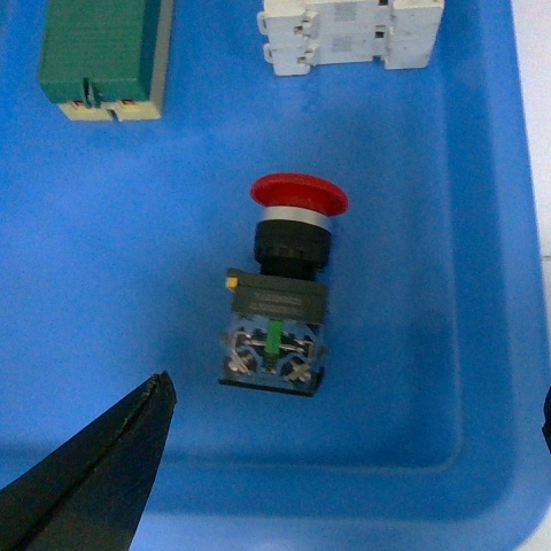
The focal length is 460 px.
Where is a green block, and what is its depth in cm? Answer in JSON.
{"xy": [98, 52], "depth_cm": 18.8}
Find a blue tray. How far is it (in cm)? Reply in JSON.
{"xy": [95, 234], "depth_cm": 19.9}
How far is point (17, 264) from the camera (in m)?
0.197
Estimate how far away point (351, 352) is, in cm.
18.1
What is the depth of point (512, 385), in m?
0.149
